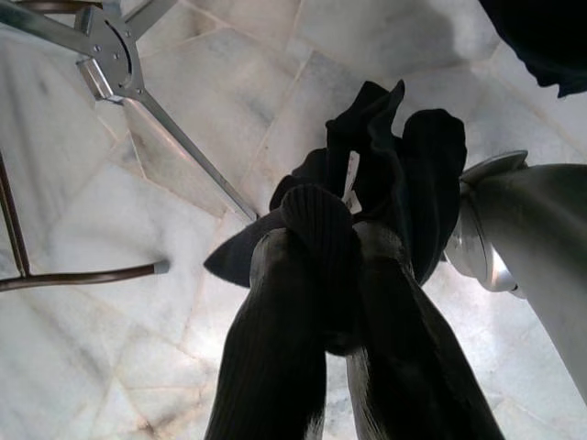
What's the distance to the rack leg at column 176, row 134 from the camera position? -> 45.5 centimetres
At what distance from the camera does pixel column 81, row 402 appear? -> 86.4 centimetres
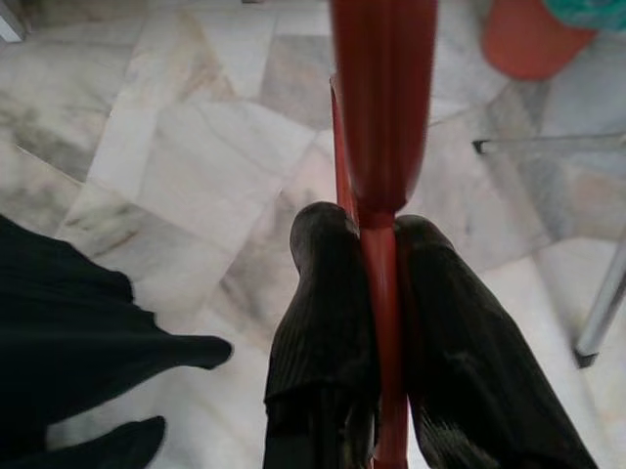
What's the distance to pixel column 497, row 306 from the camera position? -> 6.5 centimetres
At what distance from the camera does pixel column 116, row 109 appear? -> 86.9 centimetres
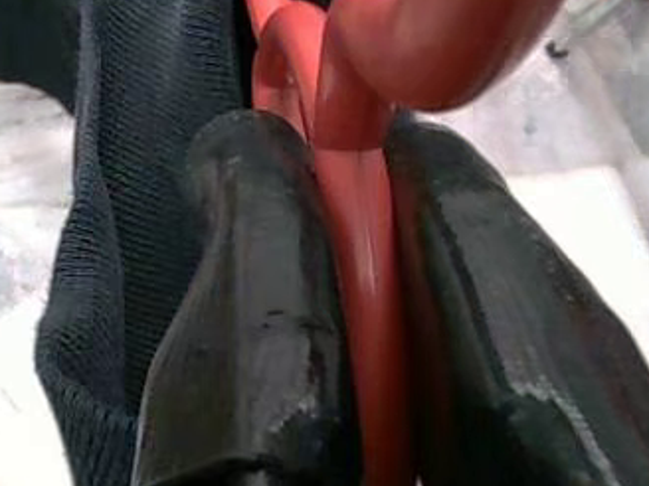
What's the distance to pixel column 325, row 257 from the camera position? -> 7.0 centimetres
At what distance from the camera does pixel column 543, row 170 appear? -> 107.7 centimetres
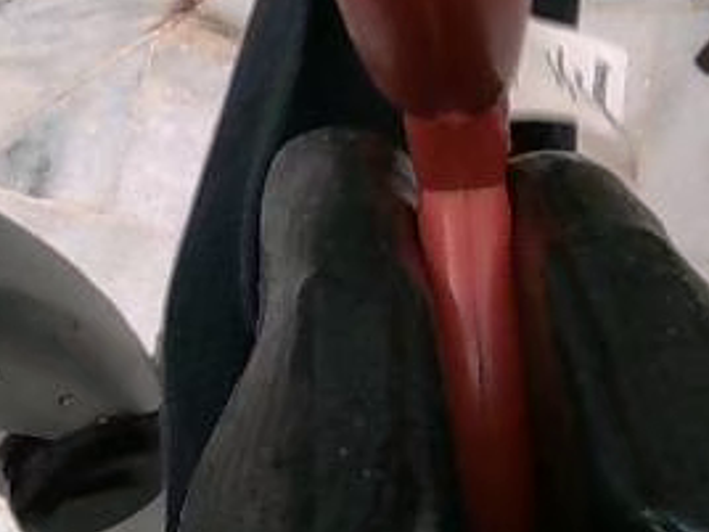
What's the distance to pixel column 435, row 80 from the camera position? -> 7.5 centimetres
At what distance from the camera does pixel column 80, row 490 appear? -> 42.6 centimetres
